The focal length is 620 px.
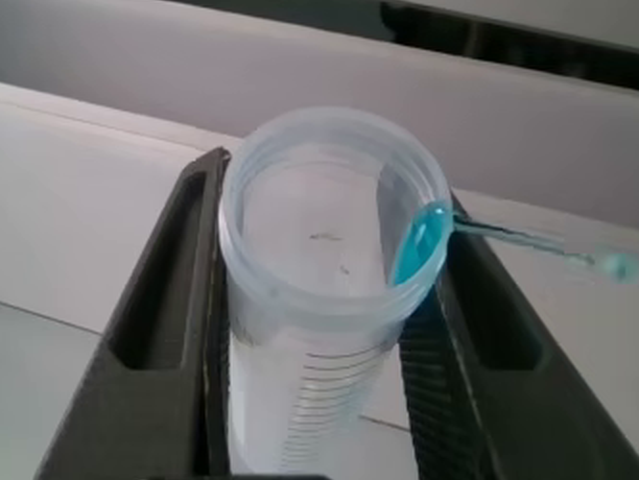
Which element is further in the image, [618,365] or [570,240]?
[618,365]

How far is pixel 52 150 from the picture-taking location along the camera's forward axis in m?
0.91

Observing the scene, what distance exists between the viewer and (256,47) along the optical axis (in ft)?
3.36

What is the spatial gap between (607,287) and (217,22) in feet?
2.32

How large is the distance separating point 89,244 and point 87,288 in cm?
11.5

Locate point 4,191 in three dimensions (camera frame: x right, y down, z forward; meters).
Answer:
(-0.534, -0.082, 0.995)

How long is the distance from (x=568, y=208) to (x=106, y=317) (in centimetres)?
82.8

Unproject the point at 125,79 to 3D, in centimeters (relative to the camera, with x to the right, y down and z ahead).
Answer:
(-36.4, -30.1, 111.6)

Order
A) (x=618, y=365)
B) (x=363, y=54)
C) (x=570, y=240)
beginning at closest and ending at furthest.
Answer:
(x=570, y=240)
(x=618, y=365)
(x=363, y=54)

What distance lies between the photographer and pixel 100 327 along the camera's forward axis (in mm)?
1156

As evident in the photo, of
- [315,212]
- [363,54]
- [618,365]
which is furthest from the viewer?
[363,54]

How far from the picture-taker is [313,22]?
1.46m

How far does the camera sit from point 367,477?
1.01 meters

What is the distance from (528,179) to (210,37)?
58.0 centimetres

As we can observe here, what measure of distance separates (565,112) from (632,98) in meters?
0.09

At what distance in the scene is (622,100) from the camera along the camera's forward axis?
965mm

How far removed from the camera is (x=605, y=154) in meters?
1.00

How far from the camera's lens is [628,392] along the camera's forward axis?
90.3 cm

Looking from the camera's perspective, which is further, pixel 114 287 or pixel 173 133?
pixel 114 287

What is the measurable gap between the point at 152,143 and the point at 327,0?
75.3 cm

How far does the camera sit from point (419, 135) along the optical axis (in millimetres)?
1049

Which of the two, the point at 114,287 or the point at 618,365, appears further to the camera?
the point at 114,287

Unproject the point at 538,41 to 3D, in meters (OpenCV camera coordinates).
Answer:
(0.481, -0.442, 1.409)
